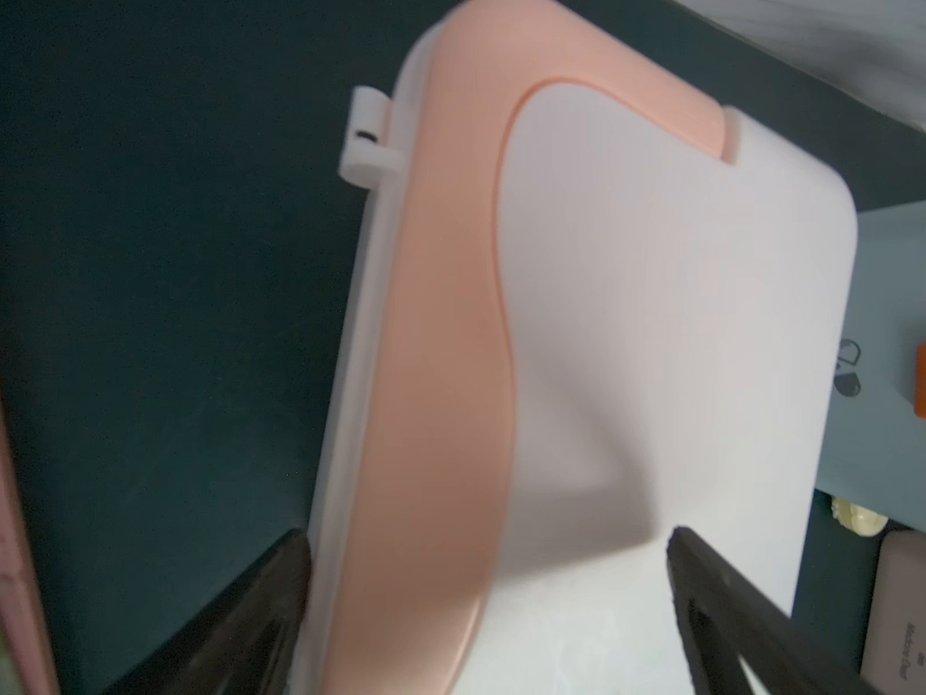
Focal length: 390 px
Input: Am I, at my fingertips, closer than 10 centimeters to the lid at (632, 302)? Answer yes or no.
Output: yes
